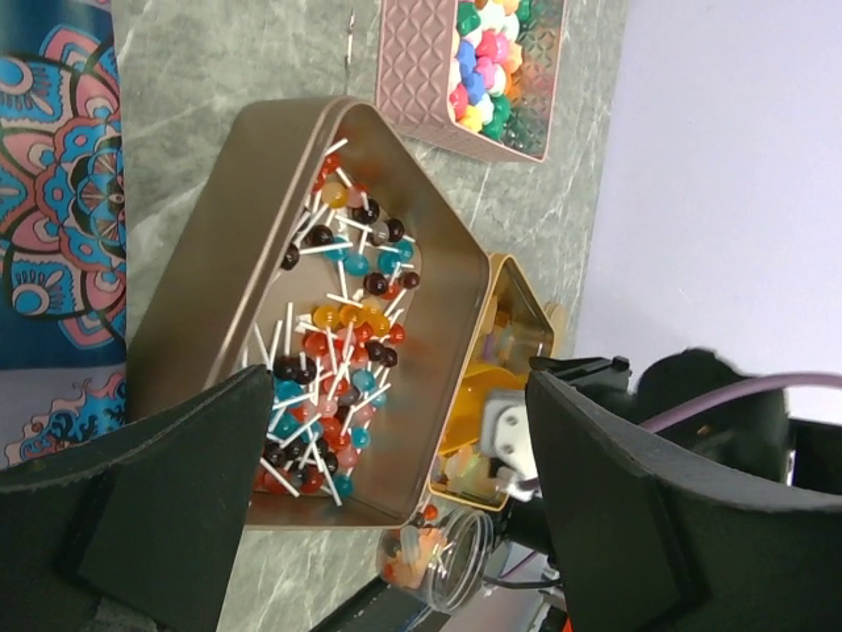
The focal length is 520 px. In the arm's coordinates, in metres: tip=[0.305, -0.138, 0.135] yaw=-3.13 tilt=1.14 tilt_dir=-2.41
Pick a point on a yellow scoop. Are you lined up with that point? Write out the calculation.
Yellow scoop: pixel (469, 407)
Where the gripper would land if lowered straight down: (234, 341)
Gap right in the image ≈ 0.256 m
Gap up in the image ≈ -0.123 m
Image right, in the arm's axes = (cos(yaw), sin(yaw)) = (cos(-3.13), sin(-3.13)) = (-1.000, -0.012)
Image up, in the arm's axes = (-sin(yaw), cos(yaw)) = (0.012, -1.000)
Move = gap right × image right + gap up × image up = 0.256 × (-1.000, -0.012) + (-0.123) × (0.012, -1.000) = (-0.257, 0.120) m
New position = tip + move = (0.305, -0.138) + (-0.257, 0.120) = (0.048, -0.018) m
Distance to move = √((-0.257)² + 0.120²) = 0.284 m
Lined up (within 0.02 m)? 0.284 ≥ 0.02, so no
